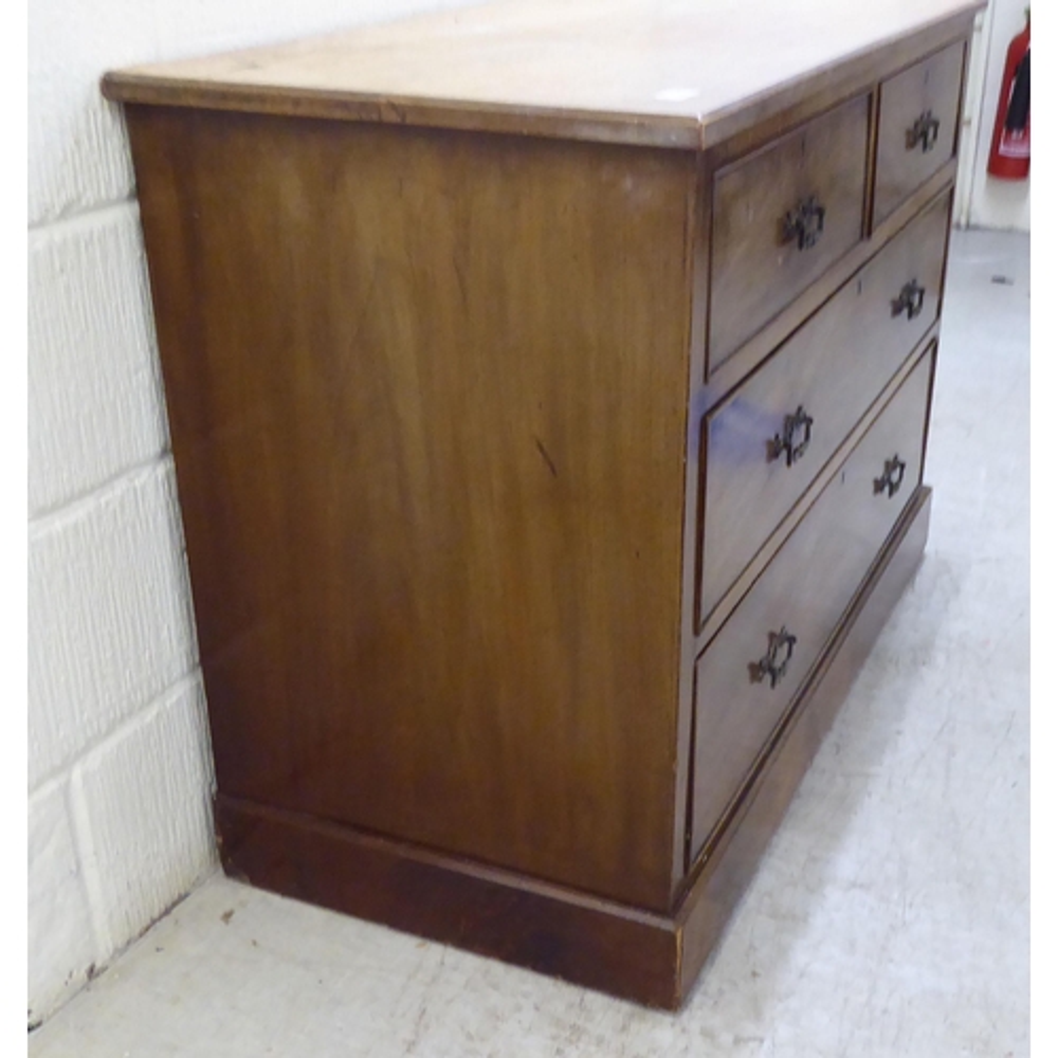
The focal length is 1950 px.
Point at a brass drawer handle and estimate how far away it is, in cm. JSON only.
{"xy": [773, 659], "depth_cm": 220.1}
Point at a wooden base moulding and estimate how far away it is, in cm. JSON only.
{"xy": [546, 906], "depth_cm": 207.6}
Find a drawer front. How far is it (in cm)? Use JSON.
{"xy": [798, 604], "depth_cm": 231.0}
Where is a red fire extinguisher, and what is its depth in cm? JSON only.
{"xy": [1012, 113], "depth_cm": 474.8}
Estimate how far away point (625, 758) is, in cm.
198.0
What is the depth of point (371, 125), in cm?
183.0
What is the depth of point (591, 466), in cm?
187.8
